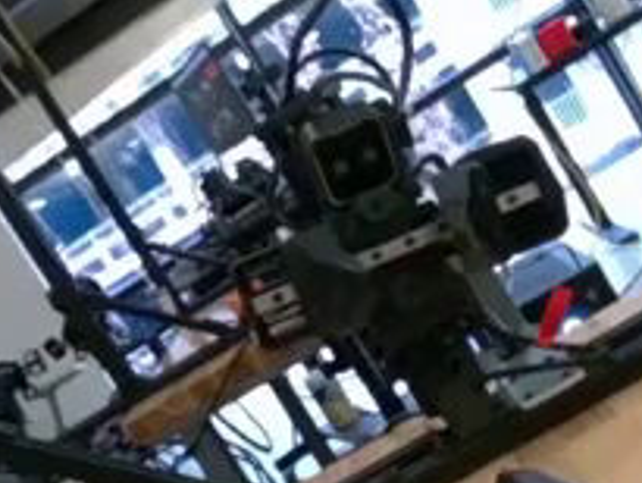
Operator: What is the distance between the camera and the surface at <502, 409>? Answer in centimetres. Tell me briefly.
Robot: Close to 74.5 centimeters.
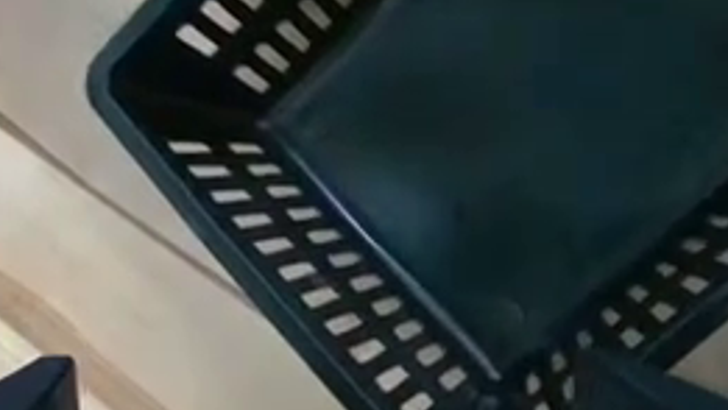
Operator: What is the distance between the camera and the surface at <556, 193>? Answer in centimetres. Tell me briefly.
Robot: Close to 20.6 centimeters.
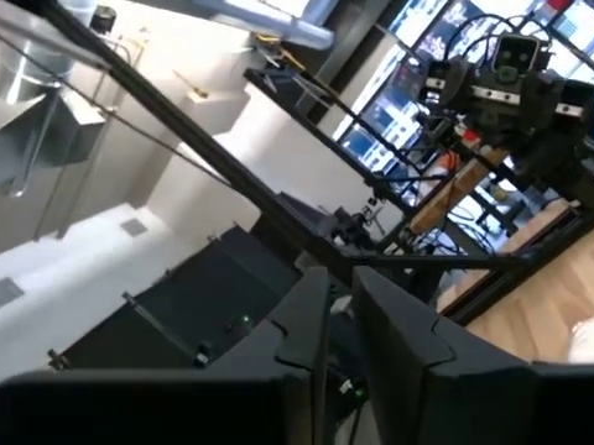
Operator: What is the distance between the camera and the surface at <250, 245>? Answer in centimetres. Tell me briefly.
Robot: Close to 371.9 centimeters.
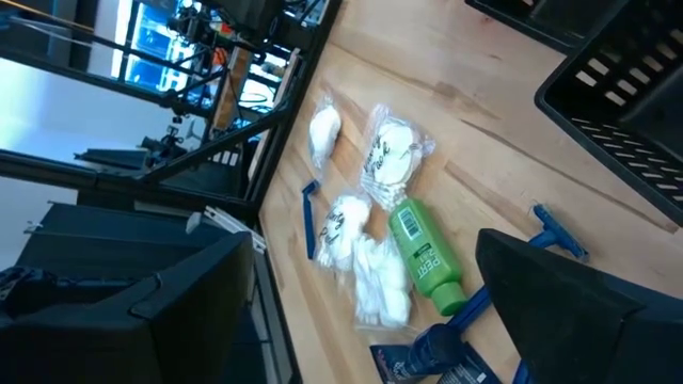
Operator: What is the distance between the camera and the surface at <632, 155>? Answer in centimetres. Tell me briefly.
Robot: Close to 15.5 centimeters.
